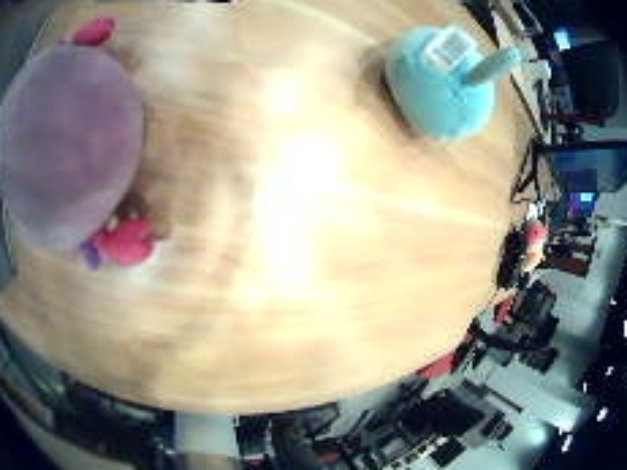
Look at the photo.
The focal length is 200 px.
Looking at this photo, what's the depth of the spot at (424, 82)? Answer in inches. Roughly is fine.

5

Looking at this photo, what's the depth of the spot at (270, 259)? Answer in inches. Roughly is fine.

7

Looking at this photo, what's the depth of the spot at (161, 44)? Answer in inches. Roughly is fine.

3

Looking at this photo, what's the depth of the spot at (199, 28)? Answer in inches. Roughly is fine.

4

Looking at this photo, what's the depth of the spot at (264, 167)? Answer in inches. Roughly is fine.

6

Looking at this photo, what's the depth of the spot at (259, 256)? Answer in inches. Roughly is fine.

7

